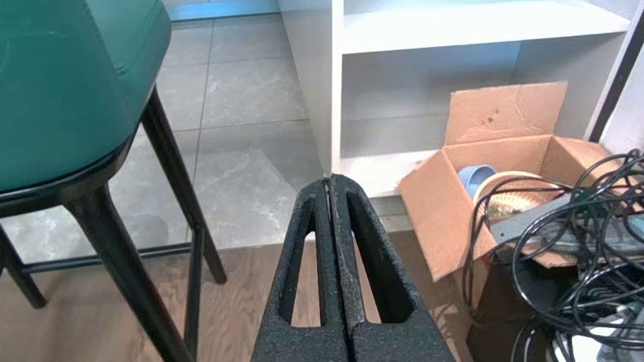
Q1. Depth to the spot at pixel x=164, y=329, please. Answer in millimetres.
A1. Approx. 529 millimetres

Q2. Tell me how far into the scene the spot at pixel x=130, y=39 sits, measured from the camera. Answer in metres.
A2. Approx. 0.483 metres

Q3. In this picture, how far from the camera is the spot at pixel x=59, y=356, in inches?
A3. Approx. 32.7 inches

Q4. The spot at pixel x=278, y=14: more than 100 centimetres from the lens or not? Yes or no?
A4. Yes

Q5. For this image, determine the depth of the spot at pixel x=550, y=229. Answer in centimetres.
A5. Approx. 66.6 centimetres

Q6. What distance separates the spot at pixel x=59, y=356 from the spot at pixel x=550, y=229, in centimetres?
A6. Approx. 91.0 centimetres

